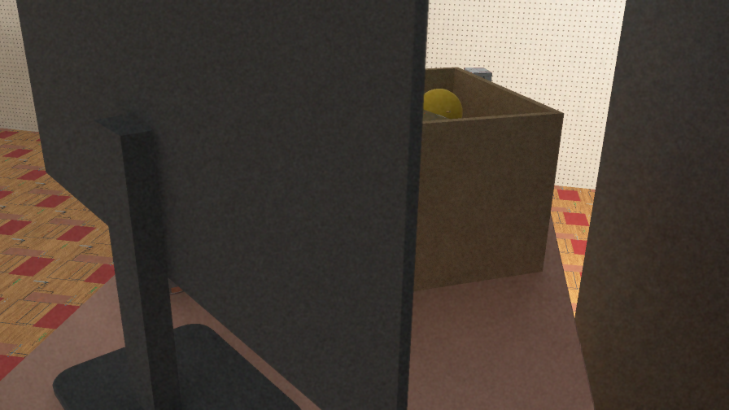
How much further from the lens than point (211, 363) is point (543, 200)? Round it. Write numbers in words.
seven inches
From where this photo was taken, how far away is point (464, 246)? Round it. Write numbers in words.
thirty-four inches
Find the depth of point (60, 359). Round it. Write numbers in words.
twenty-eight inches
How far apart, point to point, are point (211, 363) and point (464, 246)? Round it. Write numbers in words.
fourteen inches
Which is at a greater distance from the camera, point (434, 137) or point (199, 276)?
point (434, 137)
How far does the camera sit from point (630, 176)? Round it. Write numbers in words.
forty-three inches
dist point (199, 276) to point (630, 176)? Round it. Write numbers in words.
thirty-two inches
